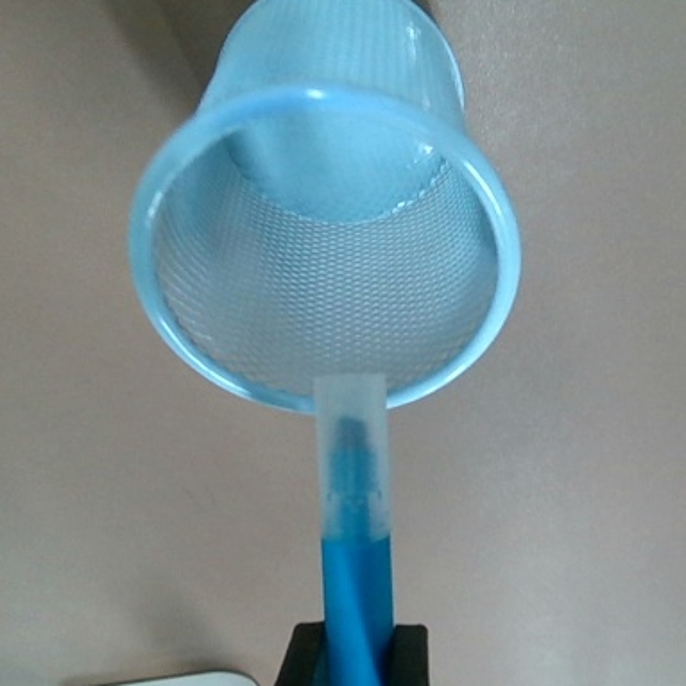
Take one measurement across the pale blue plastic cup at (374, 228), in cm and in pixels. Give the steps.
True size ≈ 8.1 cm
Opposite edges: (191, 117), (508, 310)
Size in pixels = √((508 − 191)² + (310 − 117)²) = 371 px
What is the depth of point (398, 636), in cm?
14.9
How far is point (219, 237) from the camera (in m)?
0.201
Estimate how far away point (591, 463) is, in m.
0.366
